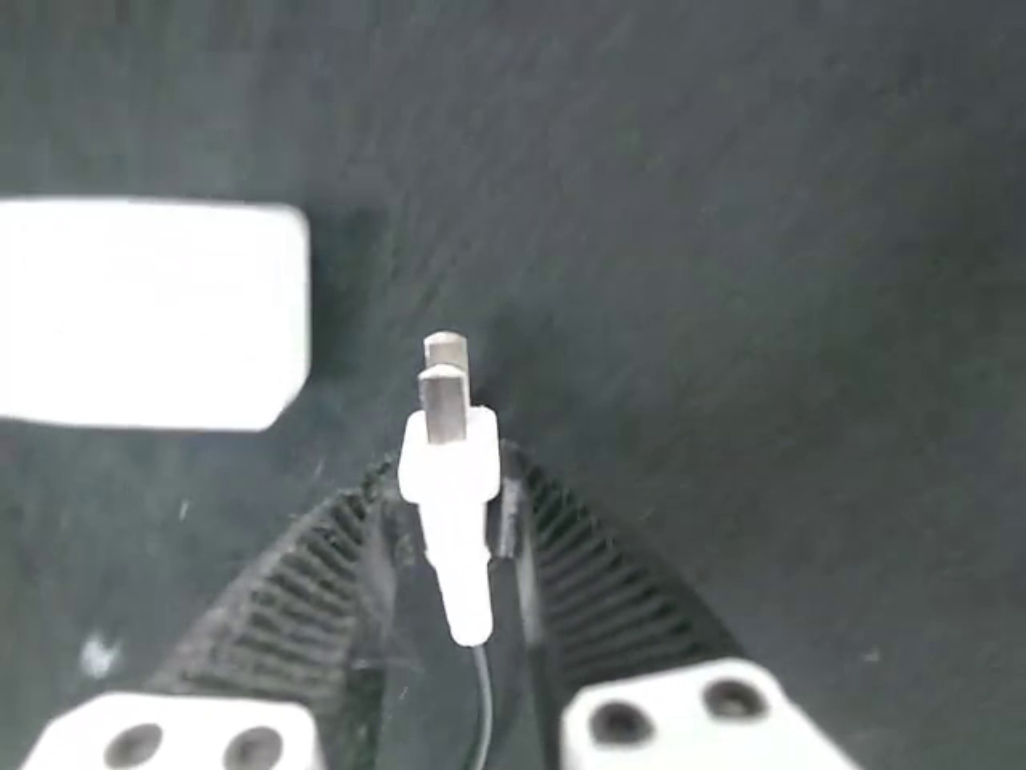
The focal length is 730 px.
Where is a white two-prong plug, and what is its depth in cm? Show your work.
Pixel: (451, 477)
Edge pixels: (399, 489), (499, 489)
Span in the image = 499 - 399 = 100 px
Actual span ≈ 1.6 cm
Distance = focal length * actual span / span in the image = 730 * 1.6 / 100 = 11.7 cm
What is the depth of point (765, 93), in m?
0.122
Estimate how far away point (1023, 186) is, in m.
0.129
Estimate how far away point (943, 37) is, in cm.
12.1
